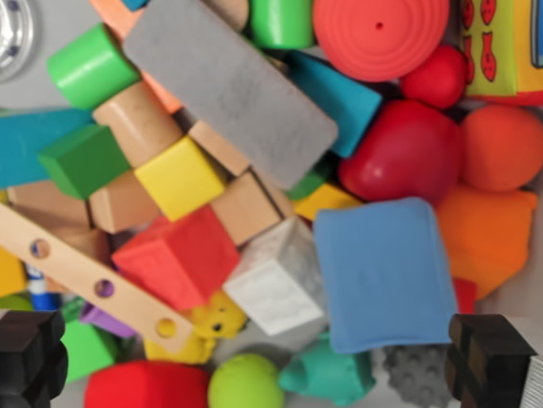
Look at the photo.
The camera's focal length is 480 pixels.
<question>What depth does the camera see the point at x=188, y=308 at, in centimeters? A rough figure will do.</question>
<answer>34cm from the camera.</answer>
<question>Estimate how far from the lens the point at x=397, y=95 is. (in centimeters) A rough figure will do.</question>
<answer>35cm or so.</answer>
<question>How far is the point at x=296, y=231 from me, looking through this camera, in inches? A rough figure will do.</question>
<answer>It's about 14in away.</answer>
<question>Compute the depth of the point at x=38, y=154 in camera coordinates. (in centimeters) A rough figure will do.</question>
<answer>32cm.</answer>
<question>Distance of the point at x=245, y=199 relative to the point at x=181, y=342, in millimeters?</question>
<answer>I get 110mm.</answer>
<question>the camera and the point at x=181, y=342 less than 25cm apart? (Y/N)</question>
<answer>N</answer>
